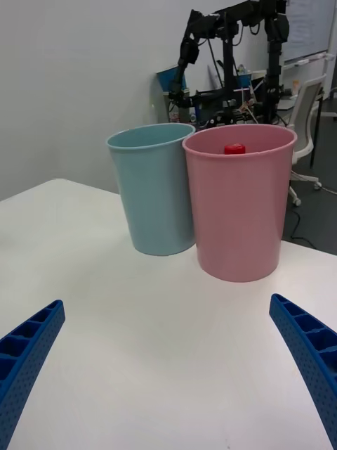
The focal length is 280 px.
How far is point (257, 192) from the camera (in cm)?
37.0
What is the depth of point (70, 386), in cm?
34.3
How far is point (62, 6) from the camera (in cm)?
137.8
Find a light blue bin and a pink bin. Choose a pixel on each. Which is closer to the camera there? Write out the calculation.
Light blue bin: at (152, 180), depth ≈ 46.0 cm
Pink bin: at (239, 214), depth ≈ 39.0 cm
Compare the depths: 39.0 < 46.0
Closer to the camera: pink bin
